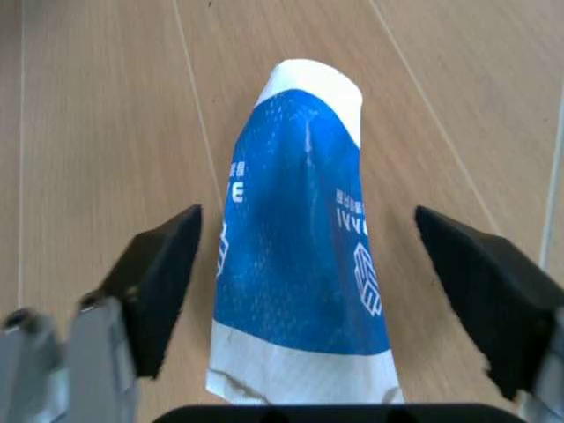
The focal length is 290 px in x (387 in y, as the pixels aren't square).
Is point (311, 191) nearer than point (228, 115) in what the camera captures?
Yes

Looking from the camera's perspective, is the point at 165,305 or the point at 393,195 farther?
the point at 393,195

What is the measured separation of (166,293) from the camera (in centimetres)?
8.9

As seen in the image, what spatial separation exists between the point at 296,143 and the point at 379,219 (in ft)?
0.240

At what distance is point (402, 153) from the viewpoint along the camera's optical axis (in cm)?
17.5

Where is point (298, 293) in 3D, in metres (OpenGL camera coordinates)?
(0.008, -0.024, -0.113)

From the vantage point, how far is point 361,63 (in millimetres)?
198

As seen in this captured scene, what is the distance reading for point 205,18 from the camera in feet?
0.771

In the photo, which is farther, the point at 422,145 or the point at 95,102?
the point at 95,102

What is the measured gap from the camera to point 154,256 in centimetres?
8.6

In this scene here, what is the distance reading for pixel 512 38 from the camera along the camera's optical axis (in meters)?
0.184

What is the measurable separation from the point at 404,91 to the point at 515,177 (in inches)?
2.93

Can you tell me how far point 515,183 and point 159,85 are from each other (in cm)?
24.8

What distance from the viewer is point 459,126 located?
17.3cm

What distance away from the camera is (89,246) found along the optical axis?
0.634 feet

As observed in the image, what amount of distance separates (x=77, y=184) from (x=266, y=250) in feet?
0.568

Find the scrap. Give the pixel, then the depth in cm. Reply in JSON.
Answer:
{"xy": [300, 264], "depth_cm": 11.5}

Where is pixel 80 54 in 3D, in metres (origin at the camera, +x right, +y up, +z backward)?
(-0.175, 0.106, -0.248)
